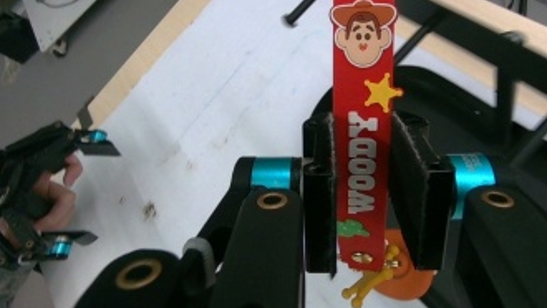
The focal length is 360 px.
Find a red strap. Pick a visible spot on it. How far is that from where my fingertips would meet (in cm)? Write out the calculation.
Where the fingertips would meet: at (353, 149), depth: about 11.2 cm
Red strap: at (357, 158), depth: about 10.2 cm
Ahead = object depth - fingertip depth = 10.2 - 11.2 = -1.0 cm
Right of the fingertips: about 0.0 cm
Down from the fingertips: about 0.2 cm
Distance = sqrt(ahead^2 + right^2 + down^2) = sqrt((-1.0)^2 + 0.0^2 + 0.2^2) = 1.0 cm
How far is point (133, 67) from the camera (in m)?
0.560
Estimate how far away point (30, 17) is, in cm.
187.9
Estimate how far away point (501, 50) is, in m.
0.147
